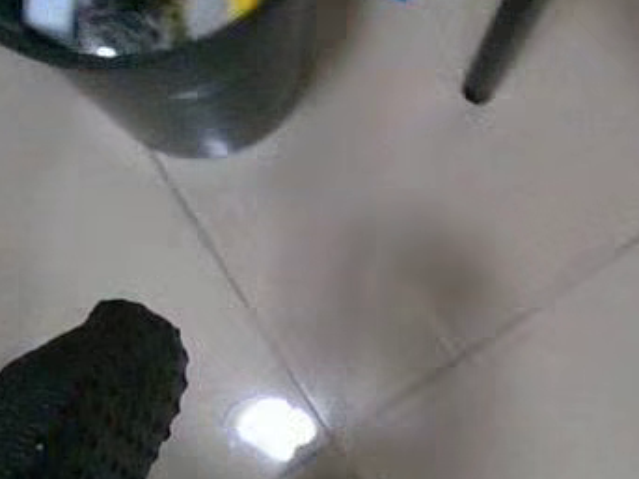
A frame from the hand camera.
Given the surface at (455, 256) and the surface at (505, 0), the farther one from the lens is the surface at (455, 256).
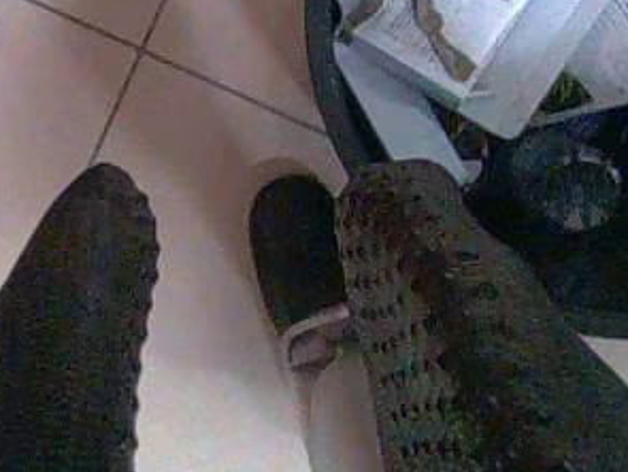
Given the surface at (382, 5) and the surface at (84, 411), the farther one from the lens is the surface at (382, 5).
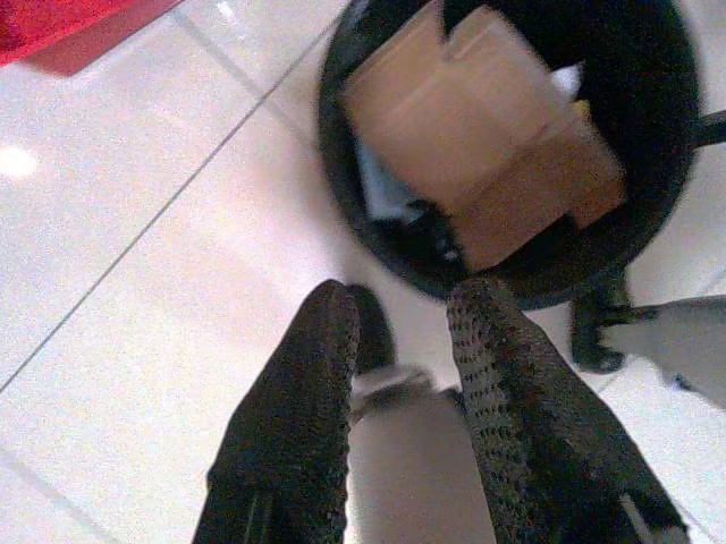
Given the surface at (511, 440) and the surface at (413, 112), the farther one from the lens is the surface at (413, 112).
